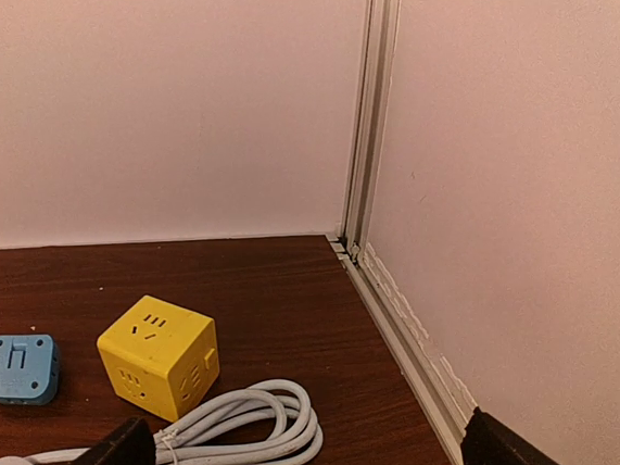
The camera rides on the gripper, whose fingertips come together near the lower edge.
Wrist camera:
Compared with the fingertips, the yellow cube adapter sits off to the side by 3.5 inches to the left.
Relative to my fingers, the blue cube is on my left.
